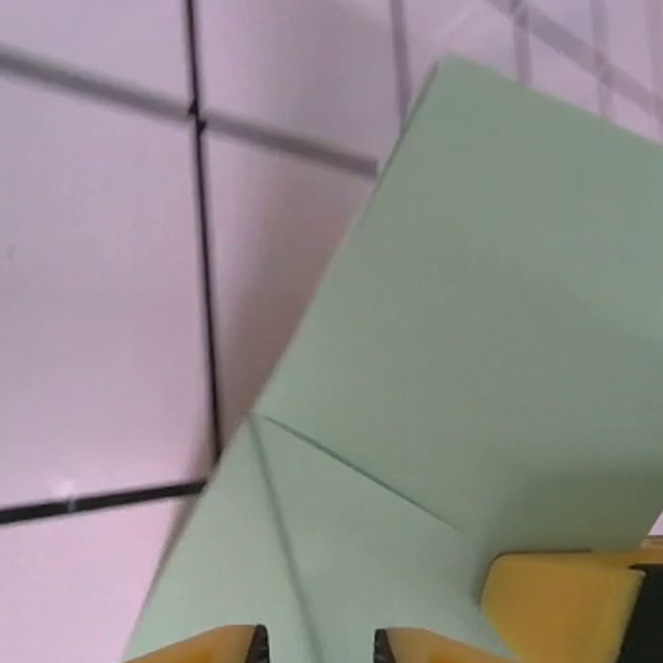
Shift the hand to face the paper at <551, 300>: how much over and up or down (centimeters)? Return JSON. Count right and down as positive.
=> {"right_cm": 5.2, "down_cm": -1.4}
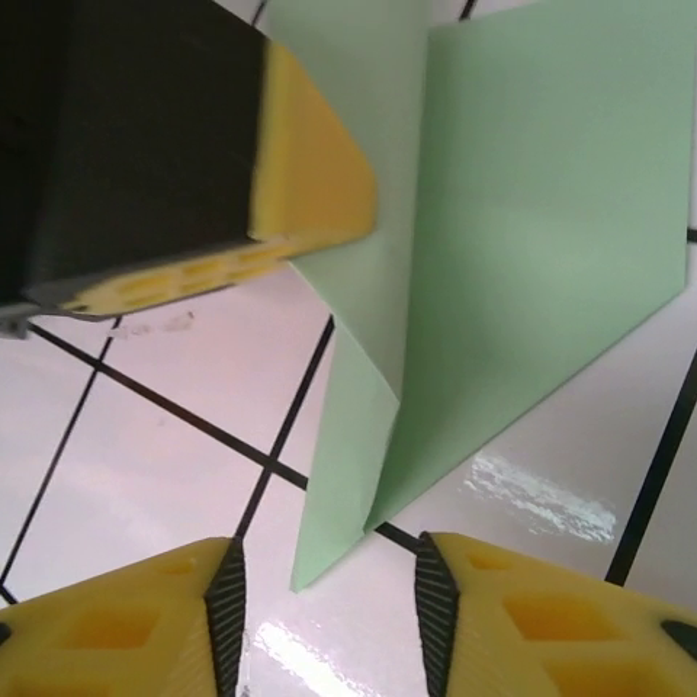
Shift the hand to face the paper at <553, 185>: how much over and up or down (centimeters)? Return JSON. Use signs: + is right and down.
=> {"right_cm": 6.4, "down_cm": -4.3}
